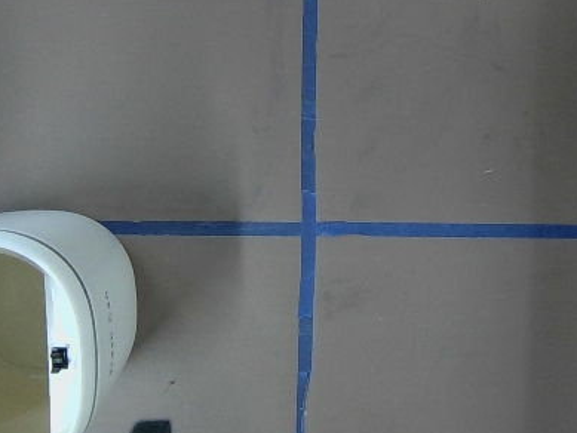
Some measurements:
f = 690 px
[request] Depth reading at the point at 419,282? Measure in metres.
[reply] 0.479
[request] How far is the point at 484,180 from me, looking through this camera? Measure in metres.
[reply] 0.468
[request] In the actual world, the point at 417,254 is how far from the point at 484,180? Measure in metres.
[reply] 0.069
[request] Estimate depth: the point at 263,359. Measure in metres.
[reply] 0.489
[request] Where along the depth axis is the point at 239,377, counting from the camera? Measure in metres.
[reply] 0.491
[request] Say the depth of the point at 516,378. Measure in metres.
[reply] 0.487
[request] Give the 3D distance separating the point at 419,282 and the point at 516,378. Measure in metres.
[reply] 0.100
